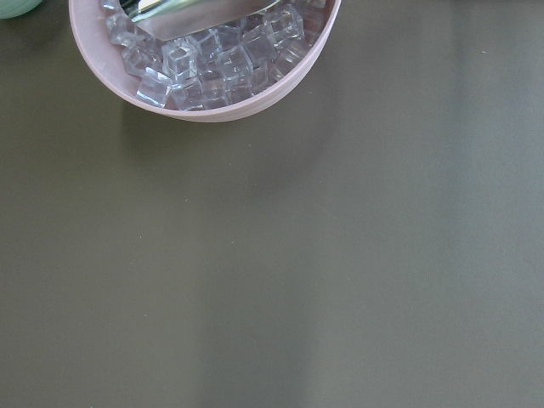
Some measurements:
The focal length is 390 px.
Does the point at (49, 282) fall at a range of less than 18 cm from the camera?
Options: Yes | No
No
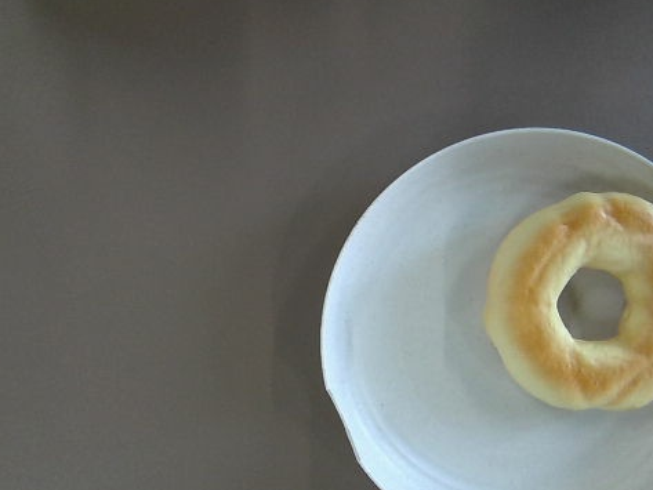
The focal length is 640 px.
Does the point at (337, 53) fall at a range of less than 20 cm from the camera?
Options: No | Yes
No
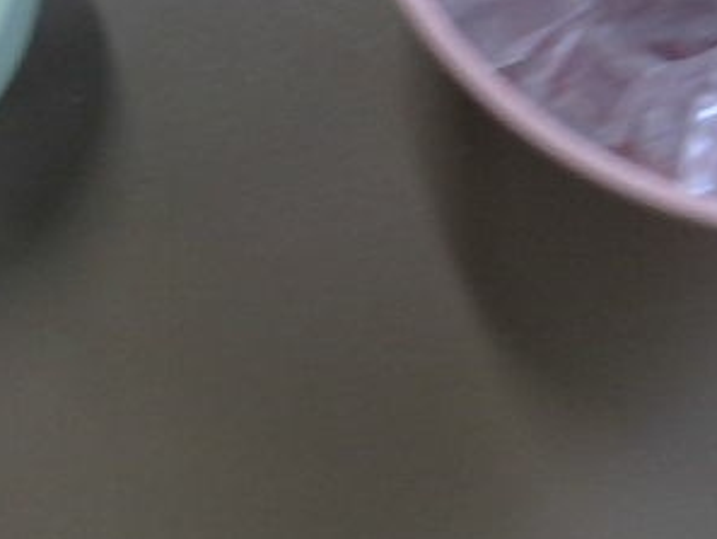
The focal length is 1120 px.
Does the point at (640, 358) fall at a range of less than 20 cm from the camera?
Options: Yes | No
No
